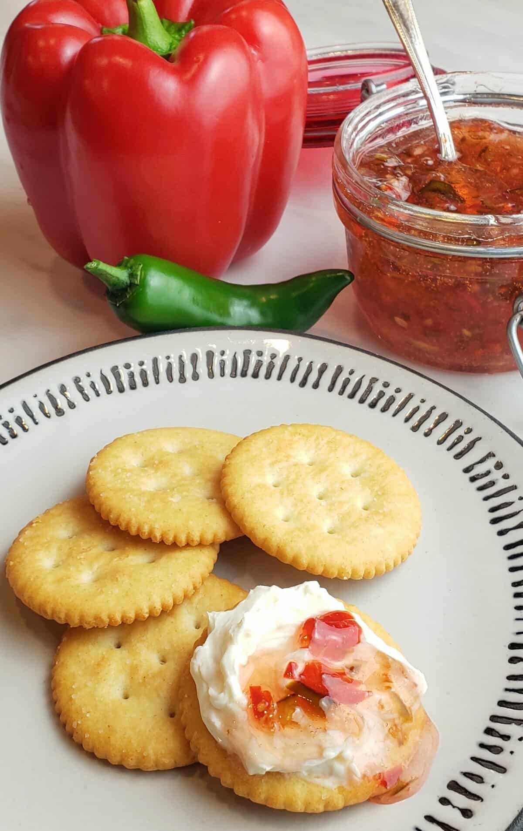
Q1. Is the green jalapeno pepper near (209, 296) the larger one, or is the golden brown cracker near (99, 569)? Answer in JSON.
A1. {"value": "green jalapeno pepper"}

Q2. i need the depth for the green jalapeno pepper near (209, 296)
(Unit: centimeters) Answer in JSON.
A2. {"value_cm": 39.4}

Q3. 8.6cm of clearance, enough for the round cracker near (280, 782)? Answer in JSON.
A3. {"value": true}

